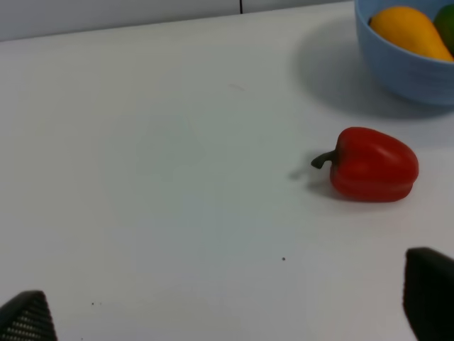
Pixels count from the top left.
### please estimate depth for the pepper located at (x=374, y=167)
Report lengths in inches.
16.6 in

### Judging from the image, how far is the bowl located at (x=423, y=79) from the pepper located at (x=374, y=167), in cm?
12.0 cm

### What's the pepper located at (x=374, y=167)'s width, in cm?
8.9 cm

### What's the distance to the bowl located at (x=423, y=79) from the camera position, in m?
0.461 m

